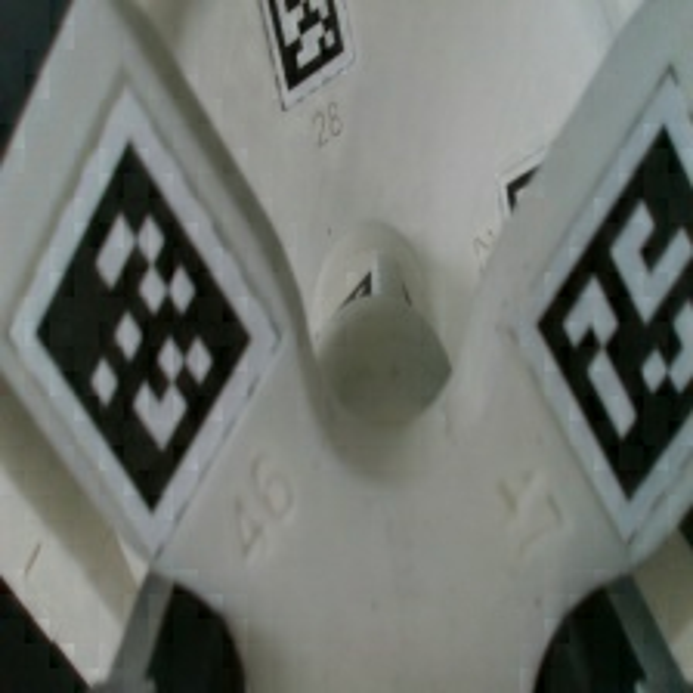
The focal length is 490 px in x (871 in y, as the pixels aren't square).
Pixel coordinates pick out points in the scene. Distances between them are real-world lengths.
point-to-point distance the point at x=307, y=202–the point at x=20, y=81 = 4.0 inches.
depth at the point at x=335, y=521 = 2.4 inches.
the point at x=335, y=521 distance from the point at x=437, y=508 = 0.5 inches.
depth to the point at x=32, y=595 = 6.6 inches.
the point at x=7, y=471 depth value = 6.4 inches.
